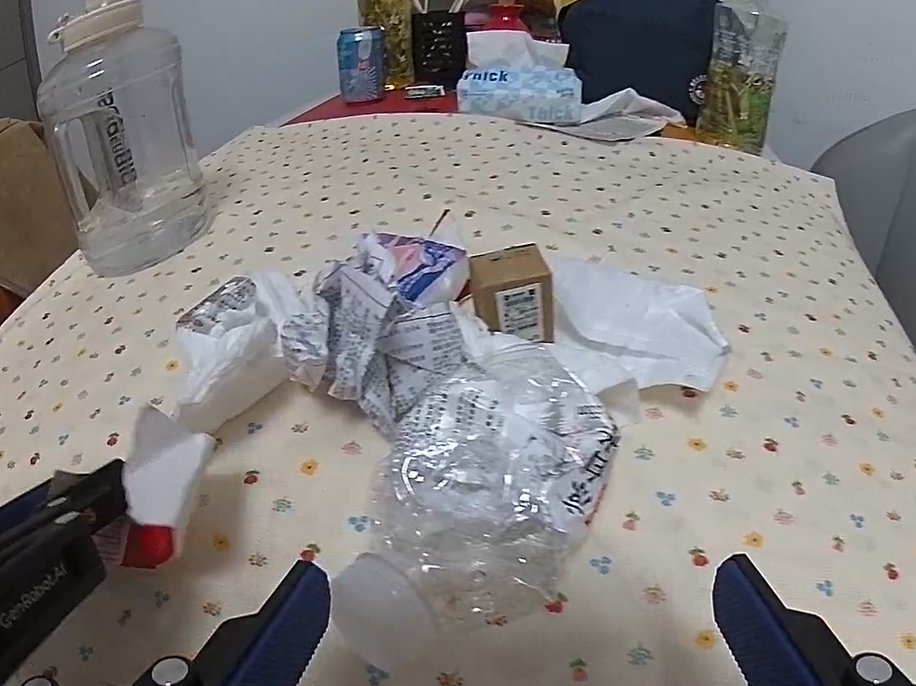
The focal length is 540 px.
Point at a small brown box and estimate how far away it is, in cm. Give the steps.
Pixel: (510, 287)
Endpoints: (471, 297), (553, 292)
Size in the image = sqrt((553 - 471)^2 + (297 - 292)^2) = 82 px
True size ≈ 3.5 cm
Distance = focal length * true size / size in the image = 540 * 3.5 / 82 = 23.0 cm
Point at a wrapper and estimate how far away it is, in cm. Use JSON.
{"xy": [169, 466], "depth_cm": 13.9}
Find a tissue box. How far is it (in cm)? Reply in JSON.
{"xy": [520, 92], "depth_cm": 50.6}
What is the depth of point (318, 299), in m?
0.184
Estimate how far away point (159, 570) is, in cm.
16.3
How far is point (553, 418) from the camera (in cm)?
17.1
